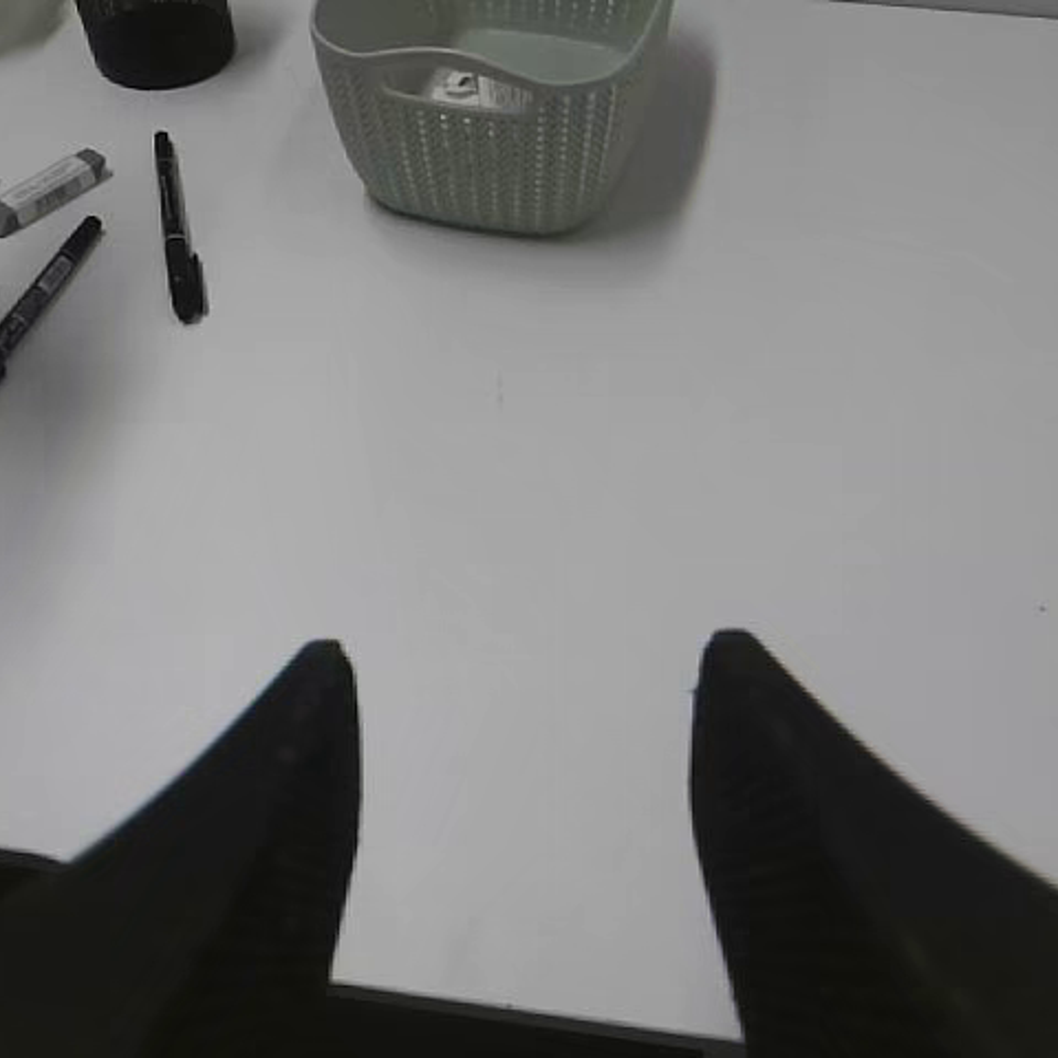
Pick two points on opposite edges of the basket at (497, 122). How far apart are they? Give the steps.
Real span ≈ 13.9 cm
Edge pixels: (333, 119), (642, 119)
Span in pixels = 642 − 333 = 309 px
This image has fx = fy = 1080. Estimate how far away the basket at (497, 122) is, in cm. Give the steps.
Depth = focal length × real span ÷ span in pixels = 1080 × 13.9 ÷ 309 = 48.6 cm
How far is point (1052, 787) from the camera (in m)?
0.35
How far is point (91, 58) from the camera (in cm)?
60.6
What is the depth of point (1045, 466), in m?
0.43
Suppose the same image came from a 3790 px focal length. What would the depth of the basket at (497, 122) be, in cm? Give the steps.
Depth = focal length × real span ÷ span in pixels = 3790 × 13.9 ÷ 309 = 170.5 cm
